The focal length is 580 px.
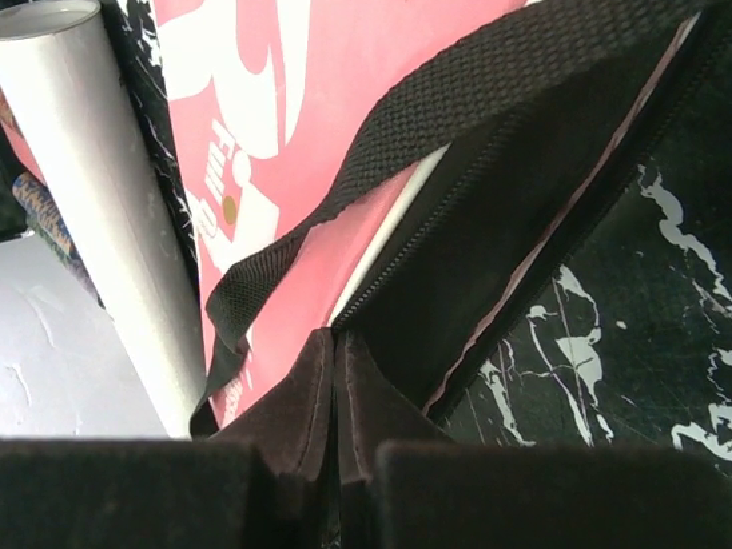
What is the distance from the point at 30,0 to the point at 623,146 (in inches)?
16.72

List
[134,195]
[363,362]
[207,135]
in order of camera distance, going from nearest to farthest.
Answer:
[363,362] → [207,135] → [134,195]

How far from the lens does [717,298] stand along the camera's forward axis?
0.145 metres

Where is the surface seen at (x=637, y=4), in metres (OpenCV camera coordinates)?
(0.045, -0.045, 0.096)

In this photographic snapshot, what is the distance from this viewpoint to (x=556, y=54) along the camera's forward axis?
100 millimetres

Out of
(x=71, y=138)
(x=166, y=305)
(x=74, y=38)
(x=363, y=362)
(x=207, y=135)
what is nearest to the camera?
(x=363, y=362)

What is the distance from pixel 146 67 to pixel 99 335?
22.46 inches

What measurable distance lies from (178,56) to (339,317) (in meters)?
0.172

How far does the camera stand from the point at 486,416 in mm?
248

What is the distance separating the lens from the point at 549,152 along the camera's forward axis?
0.121 meters

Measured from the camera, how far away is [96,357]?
0.783 metres

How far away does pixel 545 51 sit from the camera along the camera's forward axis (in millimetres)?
101

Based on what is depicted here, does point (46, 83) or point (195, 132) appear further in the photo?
point (46, 83)

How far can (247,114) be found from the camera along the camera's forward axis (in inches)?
8.94

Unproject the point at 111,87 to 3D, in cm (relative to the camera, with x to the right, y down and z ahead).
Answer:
(-14.6, -10.7, 32.1)

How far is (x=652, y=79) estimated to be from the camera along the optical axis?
120 millimetres

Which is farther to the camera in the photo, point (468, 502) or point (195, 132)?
point (195, 132)

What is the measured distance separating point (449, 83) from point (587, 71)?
2.6cm

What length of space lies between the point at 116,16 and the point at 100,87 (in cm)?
3.9

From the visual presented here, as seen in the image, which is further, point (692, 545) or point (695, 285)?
point (695, 285)

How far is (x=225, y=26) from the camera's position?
213mm

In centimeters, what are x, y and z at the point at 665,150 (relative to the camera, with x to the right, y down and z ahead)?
(6.9, -2.9, 13.5)

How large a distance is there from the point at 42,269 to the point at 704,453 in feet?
2.562
